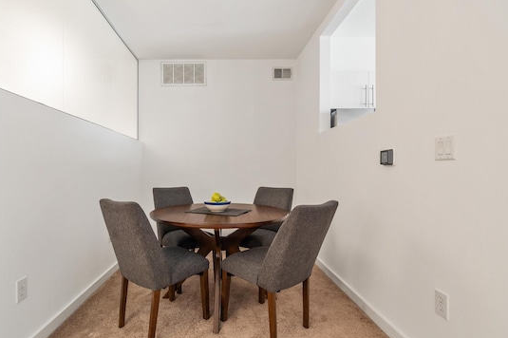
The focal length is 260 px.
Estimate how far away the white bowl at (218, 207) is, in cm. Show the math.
Opposite edges: (204, 205), (229, 205)
Actual span ≈ 20.9 cm
Span in the image = 229 - 204 = 25 px
Depth = focal length × actual span / span in the image = 260 × 20.9 / 25 = 217.4 cm
